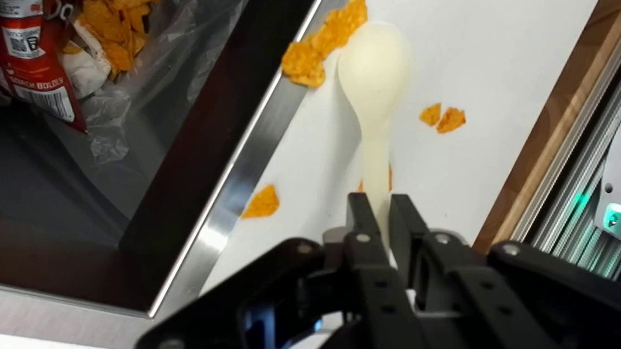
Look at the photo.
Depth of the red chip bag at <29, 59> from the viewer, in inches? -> about 13.0 in
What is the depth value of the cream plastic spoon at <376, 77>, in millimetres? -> about 197 mm
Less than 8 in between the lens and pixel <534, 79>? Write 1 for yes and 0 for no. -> 0
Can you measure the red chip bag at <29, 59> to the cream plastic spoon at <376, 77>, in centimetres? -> about 29.6 cm
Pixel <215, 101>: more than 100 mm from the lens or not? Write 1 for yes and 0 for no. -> 1
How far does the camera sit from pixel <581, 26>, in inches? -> about 12.9 in
